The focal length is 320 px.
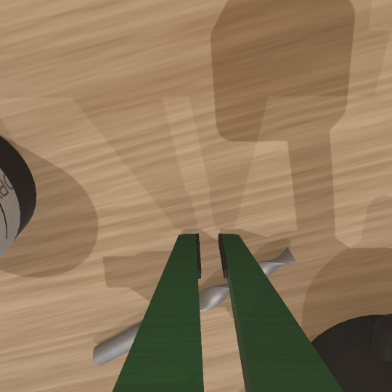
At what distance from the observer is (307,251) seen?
148 mm

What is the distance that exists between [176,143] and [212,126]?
0.01m

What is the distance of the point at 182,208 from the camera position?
135 mm

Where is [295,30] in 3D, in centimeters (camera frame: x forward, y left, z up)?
(10.7, -3.4, 5.6)

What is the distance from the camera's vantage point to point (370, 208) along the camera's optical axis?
5.49 inches

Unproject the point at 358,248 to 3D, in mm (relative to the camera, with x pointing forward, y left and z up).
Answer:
(149, -76, -24)

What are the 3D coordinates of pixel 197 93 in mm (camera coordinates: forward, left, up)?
(115, -1, 37)

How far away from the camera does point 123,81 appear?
0.366 ft

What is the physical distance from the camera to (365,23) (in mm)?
108

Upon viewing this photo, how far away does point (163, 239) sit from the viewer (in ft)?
0.46

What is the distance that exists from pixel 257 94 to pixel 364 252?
0.09m

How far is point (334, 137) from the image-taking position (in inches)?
4.90

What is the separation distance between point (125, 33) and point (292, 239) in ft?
0.35

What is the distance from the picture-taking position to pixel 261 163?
0.13 metres

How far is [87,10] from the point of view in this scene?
10.2 cm
